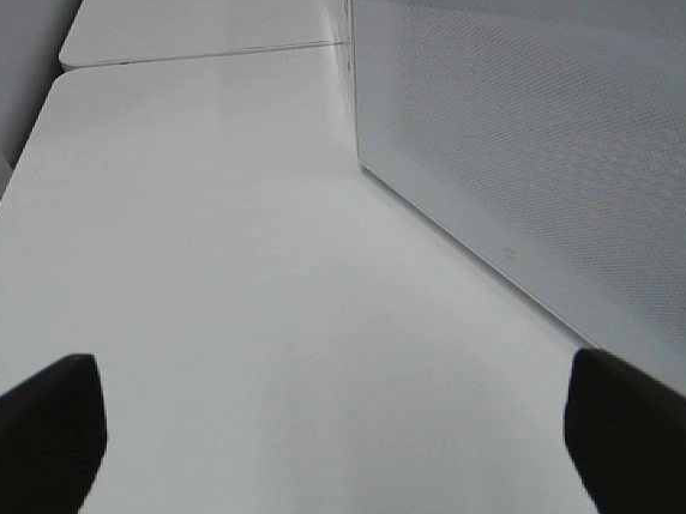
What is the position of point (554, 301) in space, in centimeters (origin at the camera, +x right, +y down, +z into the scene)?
(14.6, 3.1, 41.4)

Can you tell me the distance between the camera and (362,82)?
460 millimetres

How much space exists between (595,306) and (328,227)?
0.214 metres

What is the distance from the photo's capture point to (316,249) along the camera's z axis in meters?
0.480

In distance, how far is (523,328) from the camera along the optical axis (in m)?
0.417

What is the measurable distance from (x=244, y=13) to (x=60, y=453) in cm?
73.1

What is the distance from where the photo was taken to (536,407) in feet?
1.248

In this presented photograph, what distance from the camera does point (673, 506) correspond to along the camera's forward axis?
0.297ft

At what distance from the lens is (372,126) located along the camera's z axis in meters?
0.484

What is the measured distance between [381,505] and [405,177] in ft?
0.824

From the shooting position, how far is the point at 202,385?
40.9 centimetres

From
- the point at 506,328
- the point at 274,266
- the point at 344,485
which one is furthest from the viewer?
the point at 274,266

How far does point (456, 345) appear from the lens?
1.357 ft

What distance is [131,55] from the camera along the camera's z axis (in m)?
0.699

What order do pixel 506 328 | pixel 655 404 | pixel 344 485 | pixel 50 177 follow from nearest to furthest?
pixel 655 404, pixel 344 485, pixel 506 328, pixel 50 177

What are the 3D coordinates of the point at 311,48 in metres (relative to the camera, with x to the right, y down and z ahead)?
(-0.037, -0.240, 0.675)

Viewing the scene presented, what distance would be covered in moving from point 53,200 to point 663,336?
503 millimetres

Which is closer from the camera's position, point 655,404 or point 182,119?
point 655,404

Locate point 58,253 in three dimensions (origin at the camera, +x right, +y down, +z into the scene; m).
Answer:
(-0.241, -0.003, 0.502)

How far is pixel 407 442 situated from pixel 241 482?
0.340 feet

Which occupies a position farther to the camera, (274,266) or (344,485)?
(274,266)

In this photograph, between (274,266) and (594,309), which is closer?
(594,309)

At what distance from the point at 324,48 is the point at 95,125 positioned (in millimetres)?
264
